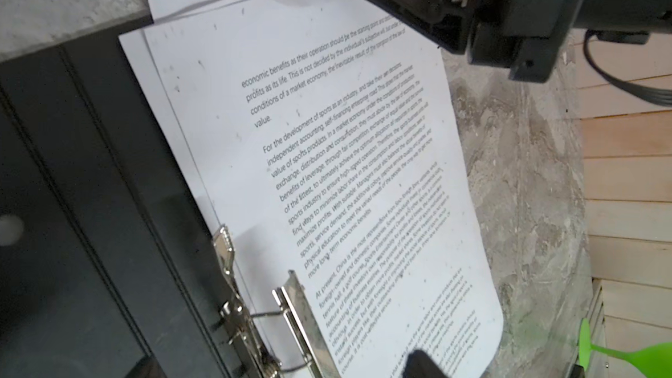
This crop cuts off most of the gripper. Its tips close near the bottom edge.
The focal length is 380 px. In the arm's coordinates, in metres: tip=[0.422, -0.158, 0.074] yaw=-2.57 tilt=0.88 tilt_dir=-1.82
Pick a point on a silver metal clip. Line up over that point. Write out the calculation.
Silver metal clip: pixel (309, 336)
Where the gripper would land: (172, 320)
Error right in the picture ~ 0.057 m
Error up in the picture ~ -0.015 m
Picture right, in the arm's axes = (cos(yaw), sin(yaw)) = (cos(-2.57), sin(-2.57)) = (-0.841, -0.541)
Picture up, in the arm's axes = (-sin(yaw), cos(yaw)) = (0.541, -0.841)
Move = error right * picture right + error up * picture up = 0.057 * (-0.841, -0.541) + (-0.015) * (0.541, -0.841) = (-0.056, -0.018) m
Goal = tip + move = (0.422, -0.158) + (-0.056, -0.018) = (0.366, -0.176) m
Length of the move = sqrt((-0.056)**2 + (-0.018)**2) = 0.059 m
Already lined up (within 0.02 m)? 0.059 >= 0.02, so no
